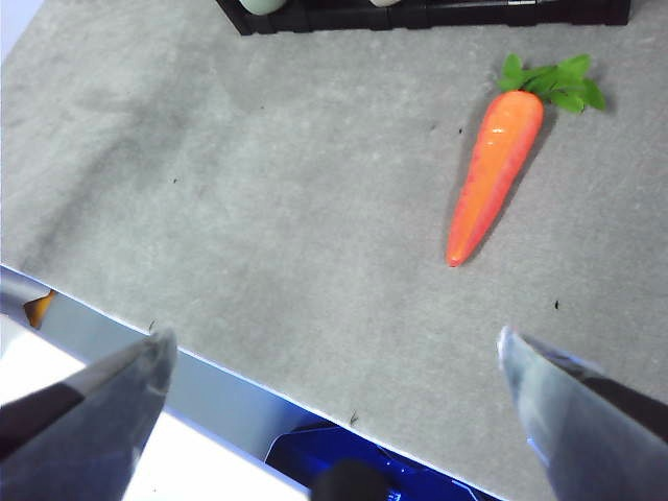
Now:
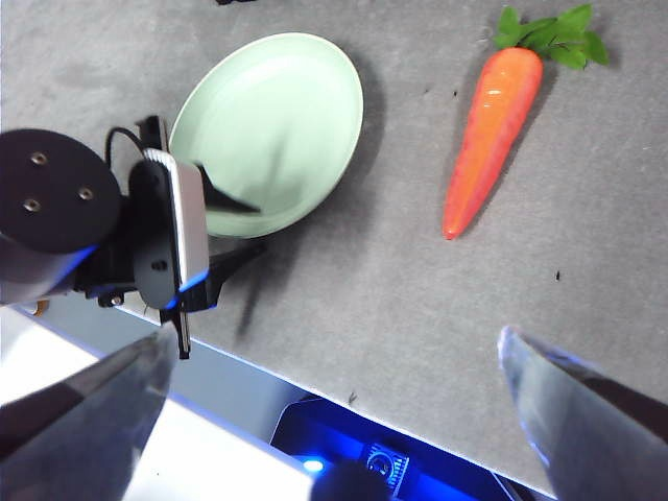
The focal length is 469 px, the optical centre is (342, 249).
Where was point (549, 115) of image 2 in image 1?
[549, 154]
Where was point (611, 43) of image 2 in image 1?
[607, 90]
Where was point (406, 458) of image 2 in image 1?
[398, 495]
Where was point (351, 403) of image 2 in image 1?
[352, 424]
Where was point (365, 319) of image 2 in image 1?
[369, 342]
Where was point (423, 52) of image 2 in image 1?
[430, 92]
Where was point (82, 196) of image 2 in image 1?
moved
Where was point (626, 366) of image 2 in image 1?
hidden
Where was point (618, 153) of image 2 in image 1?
[613, 192]
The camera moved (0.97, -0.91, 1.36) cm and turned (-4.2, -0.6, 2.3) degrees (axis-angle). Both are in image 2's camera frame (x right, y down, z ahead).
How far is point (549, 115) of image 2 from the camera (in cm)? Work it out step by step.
Same point in image 1: (549, 154)
Lens distortion: small
Without the rotation = (549, 154) rotated by (4.2, 0.6, -2.3) degrees = (554, 108)
Shift in y = 108 − 115 = -7 px, too small to triangulate
Estimated depth ≈ 34.1 cm
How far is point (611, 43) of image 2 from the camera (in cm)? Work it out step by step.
Same point in image 1: (607, 90)
Lens distortion: small
Without the rotation = (607, 90) rotated by (4.2, 0.6, -2.3) degrees = (614, 38)
Shift in y = 38 − 43 = -5 px, too small to triangulate
Estimated depth ≈ 33.9 cm
